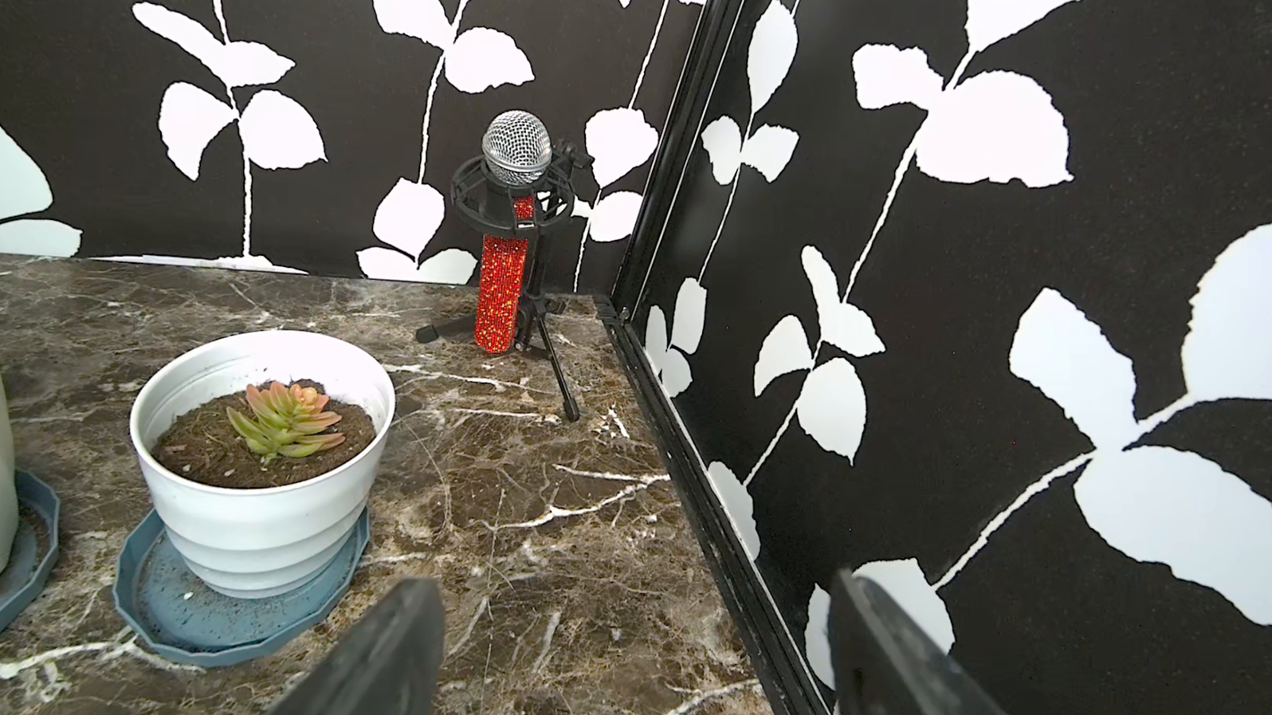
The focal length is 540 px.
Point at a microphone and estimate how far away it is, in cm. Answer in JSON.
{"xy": [516, 143], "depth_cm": 39.1}
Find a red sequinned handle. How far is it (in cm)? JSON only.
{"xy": [494, 332], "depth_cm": 52.1}
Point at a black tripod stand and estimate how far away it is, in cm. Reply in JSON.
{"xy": [484, 200], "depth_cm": 42.1}
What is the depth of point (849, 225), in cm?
45.7
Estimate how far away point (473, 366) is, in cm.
57.0
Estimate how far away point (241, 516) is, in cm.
27.6
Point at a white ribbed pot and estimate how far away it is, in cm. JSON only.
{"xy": [260, 539], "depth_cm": 29.1}
